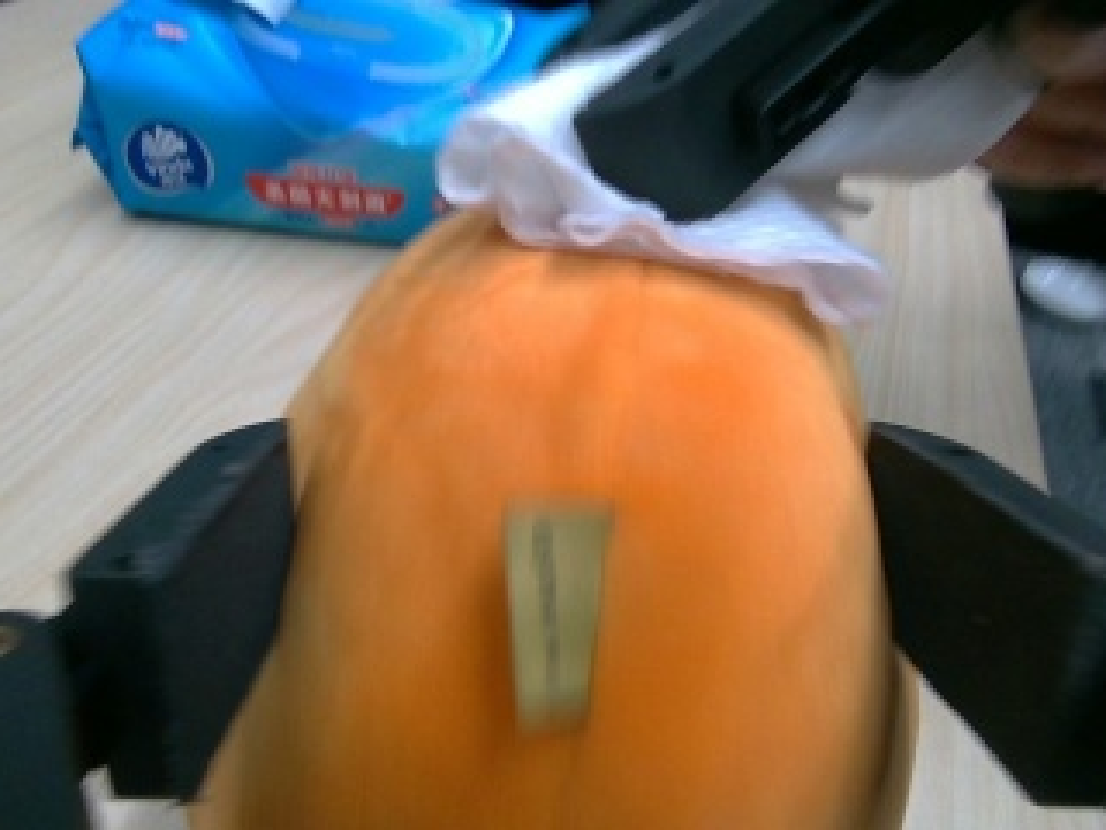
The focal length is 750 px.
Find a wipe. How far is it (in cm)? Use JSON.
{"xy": [921, 122], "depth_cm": 11.1}
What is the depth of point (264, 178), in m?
0.282
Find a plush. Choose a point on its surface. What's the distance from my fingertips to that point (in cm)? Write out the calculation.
Where the fingertips would meet: at (576, 458), depth: about 11.2 cm
Plush: at (537, 375), depth: about 8.1 cm
Forward = object depth - fingertip depth = 8.1 - 11.2 = -3.1 cm
Right of the fingertips: about -0.7 cm
Down from the fingertips: about -1.1 cm
Total distance = sqrt(forward^2 + right^2 + down^2) = sqrt((-3.1)^2 + (-0.7)^2 + (-1.1)^2) = 3.4 cm
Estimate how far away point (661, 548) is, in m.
0.072
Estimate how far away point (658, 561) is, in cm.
7.2
